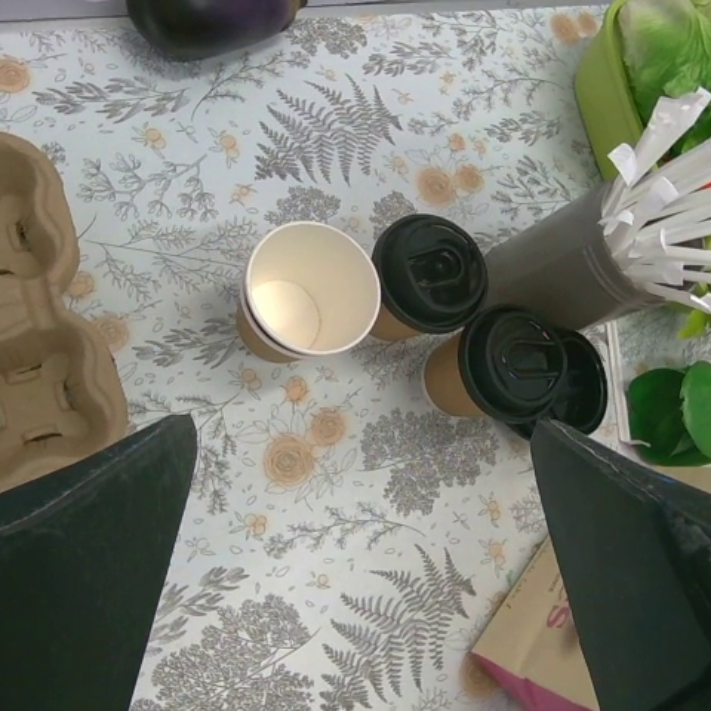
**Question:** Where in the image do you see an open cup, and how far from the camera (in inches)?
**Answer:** <308, 289>, 17.7 inches

